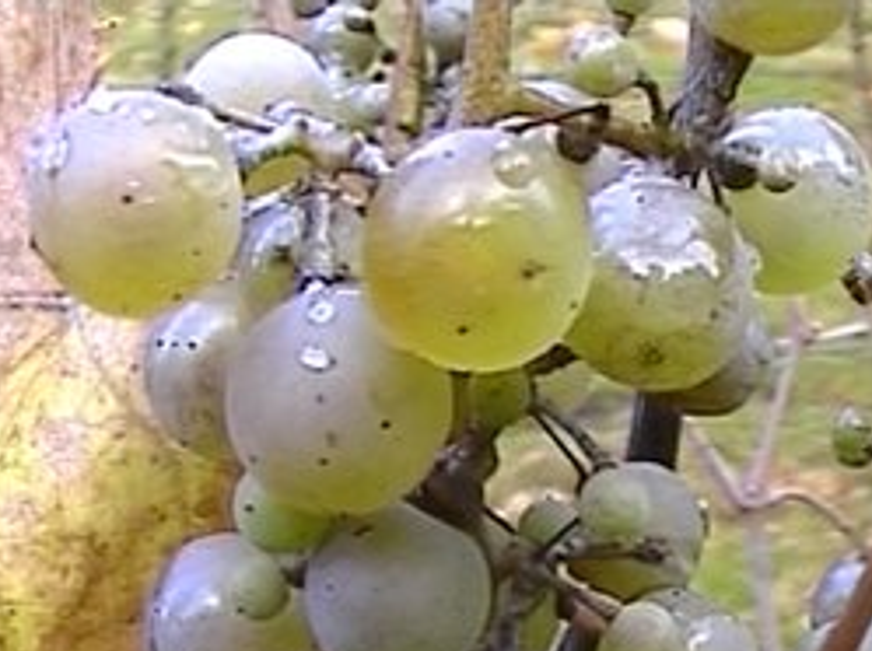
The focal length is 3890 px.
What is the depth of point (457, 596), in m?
0.239
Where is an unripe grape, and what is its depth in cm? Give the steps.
Pixel: (478, 250)
Edge pixels: (443, 365), (509, 134)
Apparent span = √((509 − 443)² + (365 − 134)²) = 240 px
True span ≈ 1.3 cm
Distance = focal length × true span ÷ apparent span = 3890 × 1.3 ÷ 240 = 21.1 cm
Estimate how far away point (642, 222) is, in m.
0.230
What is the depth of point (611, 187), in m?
0.231
